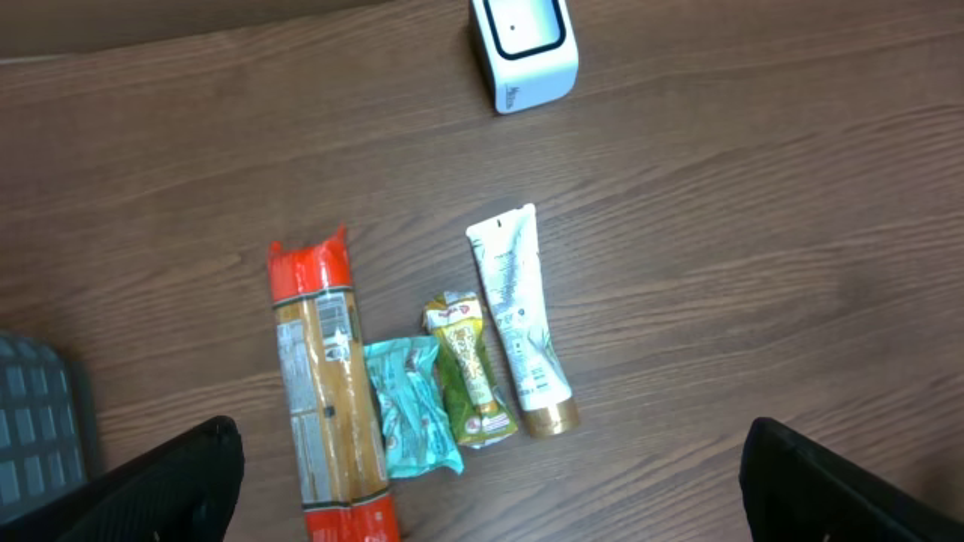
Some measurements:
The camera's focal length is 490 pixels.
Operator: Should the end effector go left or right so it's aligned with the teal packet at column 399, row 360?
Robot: Left
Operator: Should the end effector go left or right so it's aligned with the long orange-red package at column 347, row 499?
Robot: Left
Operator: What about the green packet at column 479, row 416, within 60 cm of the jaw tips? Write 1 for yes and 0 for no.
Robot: 1
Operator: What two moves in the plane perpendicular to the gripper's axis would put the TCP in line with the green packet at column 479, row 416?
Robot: Left 0.4 cm, down 22.3 cm
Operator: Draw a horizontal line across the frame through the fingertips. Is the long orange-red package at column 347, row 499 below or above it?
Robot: Below
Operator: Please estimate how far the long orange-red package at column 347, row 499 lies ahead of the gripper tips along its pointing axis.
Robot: 21.0 cm
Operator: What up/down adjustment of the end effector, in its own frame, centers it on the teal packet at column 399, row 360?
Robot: Down 19.1 cm
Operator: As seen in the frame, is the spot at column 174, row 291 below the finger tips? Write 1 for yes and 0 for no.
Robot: 0
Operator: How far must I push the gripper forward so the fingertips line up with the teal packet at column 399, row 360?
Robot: 28.6 cm
